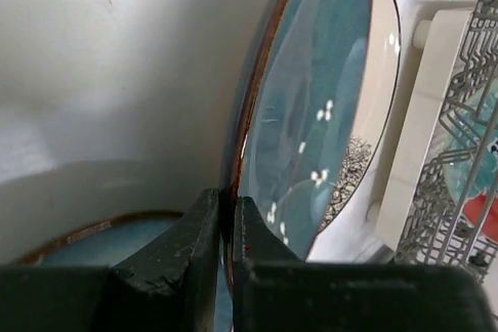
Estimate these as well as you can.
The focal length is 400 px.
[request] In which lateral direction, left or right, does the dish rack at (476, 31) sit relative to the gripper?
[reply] Right.
